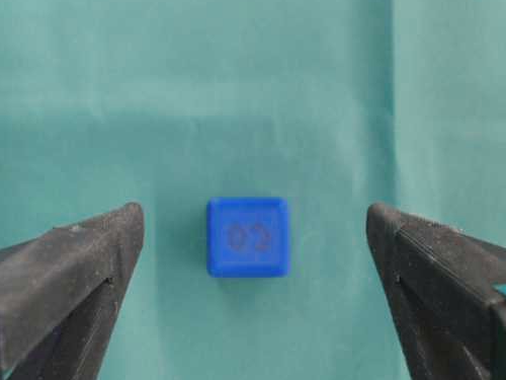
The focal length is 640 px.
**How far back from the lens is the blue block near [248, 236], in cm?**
30.9 centimeters

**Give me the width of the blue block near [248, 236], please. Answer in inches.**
1.6 inches

